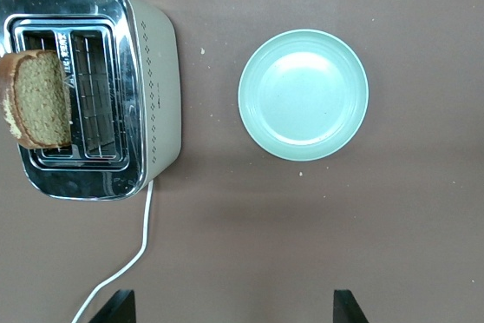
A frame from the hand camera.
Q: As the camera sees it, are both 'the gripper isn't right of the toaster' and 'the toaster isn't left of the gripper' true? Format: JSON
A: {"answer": "no"}
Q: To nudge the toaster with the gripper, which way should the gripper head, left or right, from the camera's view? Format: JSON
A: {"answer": "left"}
